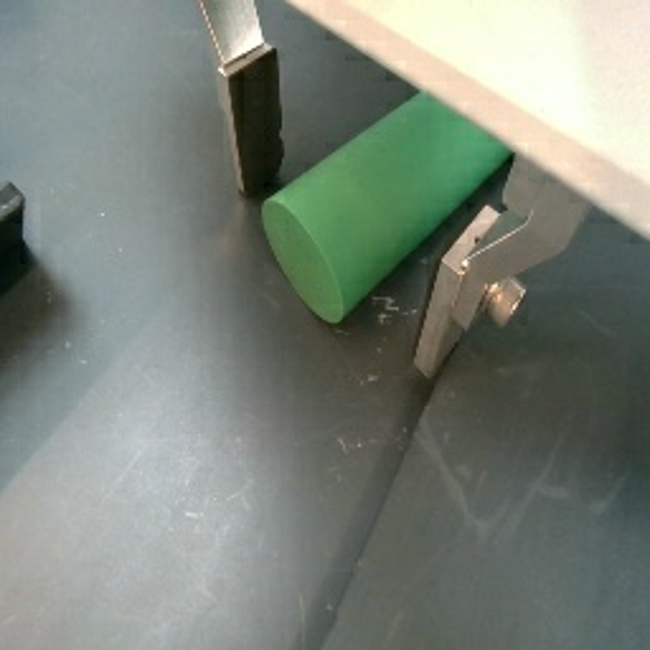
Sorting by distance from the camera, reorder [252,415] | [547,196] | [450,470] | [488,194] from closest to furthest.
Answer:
[547,196] → [450,470] → [252,415] → [488,194]

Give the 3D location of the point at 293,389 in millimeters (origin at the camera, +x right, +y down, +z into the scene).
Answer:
(-8, 17, 137)

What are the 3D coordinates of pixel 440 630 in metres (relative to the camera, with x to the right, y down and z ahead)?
(0.027, 0.051, 0.087)

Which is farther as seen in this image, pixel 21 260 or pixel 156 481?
pixel 21 260

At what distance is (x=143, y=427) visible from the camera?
126mm

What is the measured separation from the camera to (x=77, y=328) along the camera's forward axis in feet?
0.448

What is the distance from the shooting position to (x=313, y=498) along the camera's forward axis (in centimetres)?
12.4

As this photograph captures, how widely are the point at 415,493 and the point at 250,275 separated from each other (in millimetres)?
85

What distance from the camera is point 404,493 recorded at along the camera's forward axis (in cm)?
11.3

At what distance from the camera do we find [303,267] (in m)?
0.136

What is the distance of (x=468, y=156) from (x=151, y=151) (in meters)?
0.134

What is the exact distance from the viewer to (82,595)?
0.350 feet

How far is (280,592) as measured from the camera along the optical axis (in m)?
0.113

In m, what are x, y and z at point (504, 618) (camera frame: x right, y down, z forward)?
(0.039, 0.046, 0.083)

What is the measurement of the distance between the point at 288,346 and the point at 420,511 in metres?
0.062

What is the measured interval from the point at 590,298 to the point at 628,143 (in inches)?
2.80

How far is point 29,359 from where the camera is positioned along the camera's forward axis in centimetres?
13.0

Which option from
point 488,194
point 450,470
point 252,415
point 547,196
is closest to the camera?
point 547,196

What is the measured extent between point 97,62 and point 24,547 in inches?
6.55

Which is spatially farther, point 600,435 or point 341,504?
point 341,504

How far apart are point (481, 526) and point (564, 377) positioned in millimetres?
40

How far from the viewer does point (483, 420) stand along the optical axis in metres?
0.113

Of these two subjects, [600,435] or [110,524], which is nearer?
[600,435]
